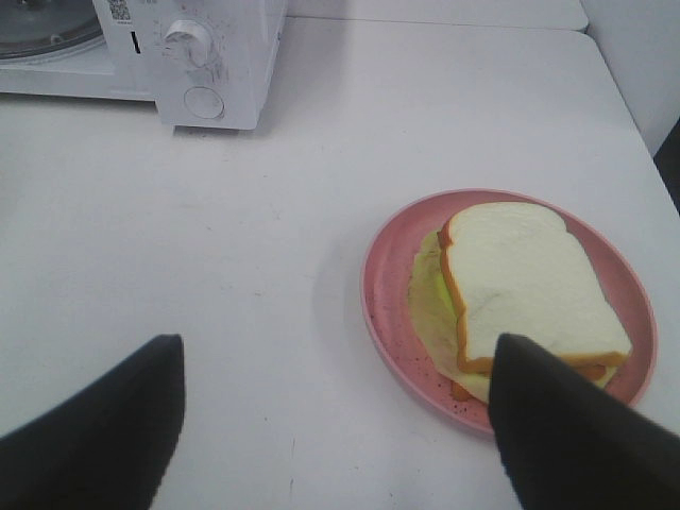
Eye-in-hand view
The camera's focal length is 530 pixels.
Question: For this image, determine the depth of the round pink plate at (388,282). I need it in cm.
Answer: 41.6 cm

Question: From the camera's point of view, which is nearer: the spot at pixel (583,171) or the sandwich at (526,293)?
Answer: the sandwich at (526,293)

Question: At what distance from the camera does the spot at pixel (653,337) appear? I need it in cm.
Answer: 37.2 cm

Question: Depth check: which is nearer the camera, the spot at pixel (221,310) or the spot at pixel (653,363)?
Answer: the spot at pixel (653,363)

